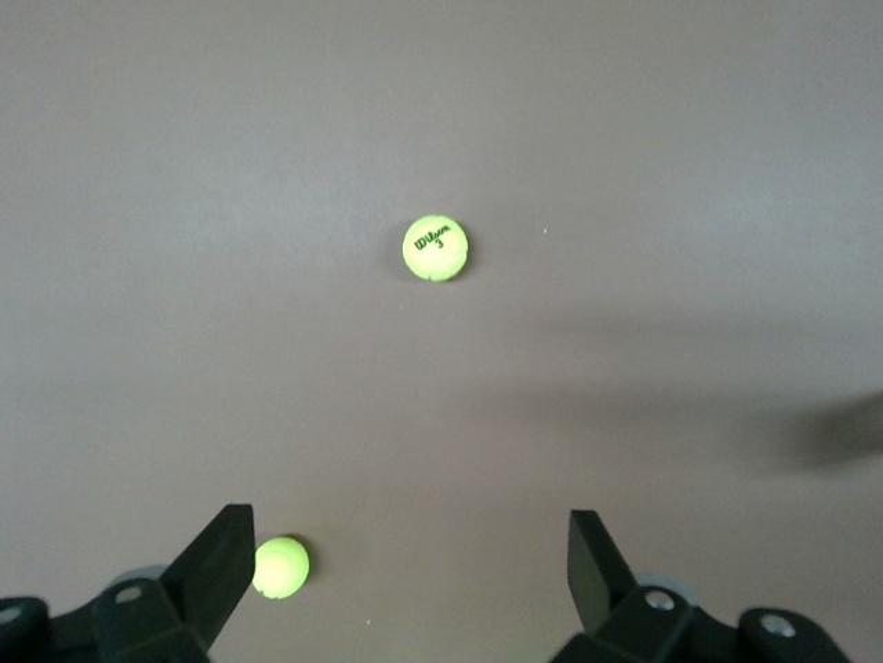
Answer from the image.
Prompt: Can you estimate how wide the ball @ <436, 245> actually is (m)? Tell me briefly.
Response: Just about 0.065 metres.

Prompt: At what distance from the camera does the ball @ <436, 245> appear (m)? Tell me briefly.
Response: About 0.541 metres.

